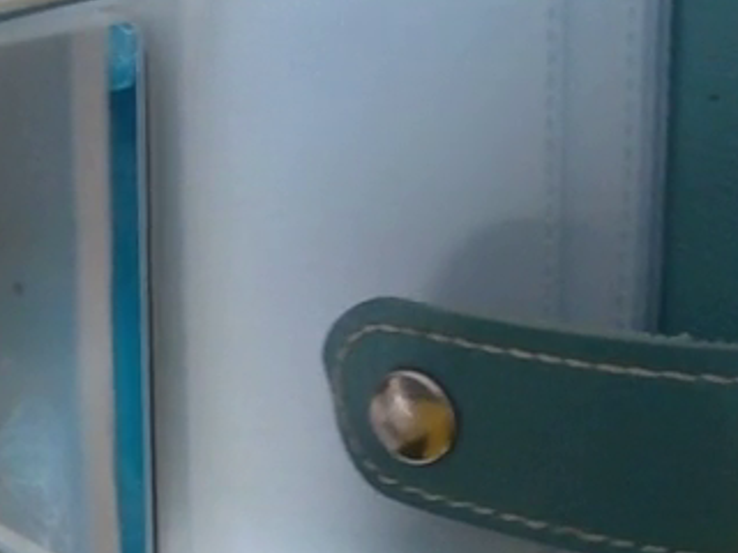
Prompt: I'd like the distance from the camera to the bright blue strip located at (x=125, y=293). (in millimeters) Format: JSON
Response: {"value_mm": 133}

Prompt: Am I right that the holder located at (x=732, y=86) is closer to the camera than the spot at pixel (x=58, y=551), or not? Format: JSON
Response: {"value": true}

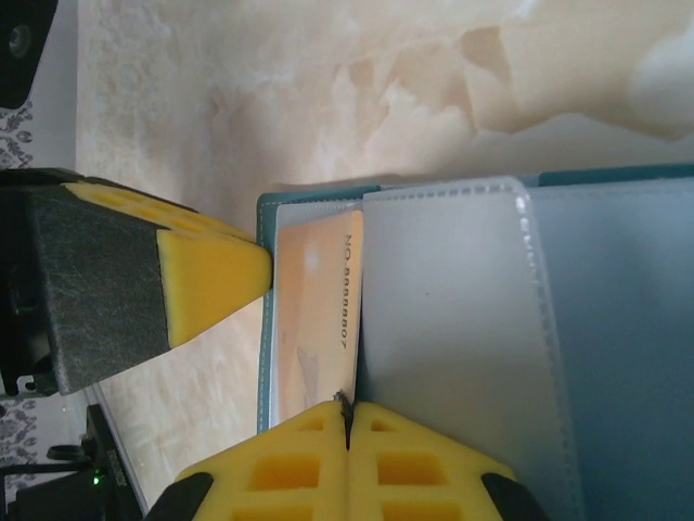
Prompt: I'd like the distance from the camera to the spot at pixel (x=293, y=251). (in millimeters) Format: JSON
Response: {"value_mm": 125}

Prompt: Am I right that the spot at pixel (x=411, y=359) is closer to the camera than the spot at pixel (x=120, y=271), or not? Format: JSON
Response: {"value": true}

